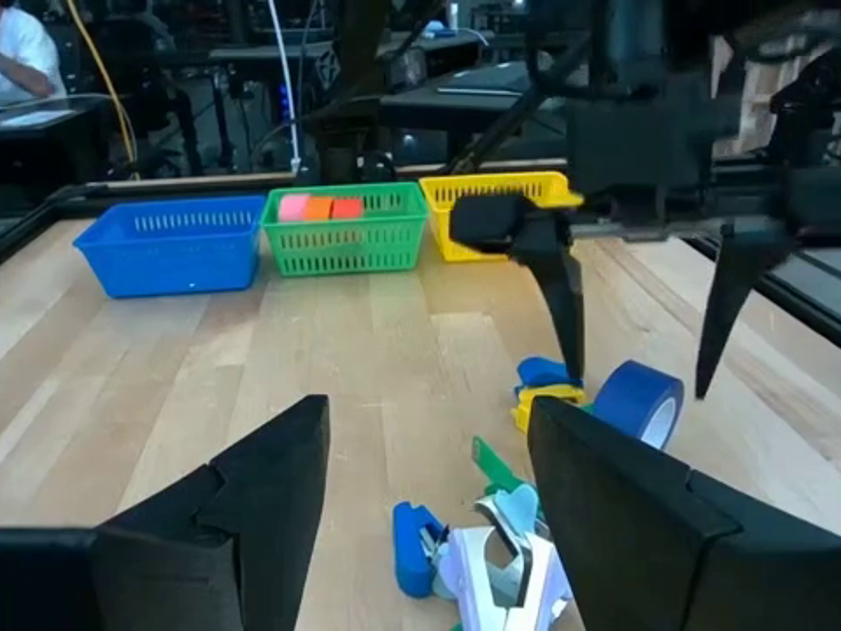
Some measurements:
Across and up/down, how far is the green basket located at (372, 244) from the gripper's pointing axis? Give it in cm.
Move the gripper 1.4 cm left and 5.3 cm down.

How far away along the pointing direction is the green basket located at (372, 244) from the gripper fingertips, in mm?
405 mm ahead.

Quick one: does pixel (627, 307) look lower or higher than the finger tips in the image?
Pixel (627, 307) is higher in the image.

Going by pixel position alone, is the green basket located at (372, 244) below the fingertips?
No.

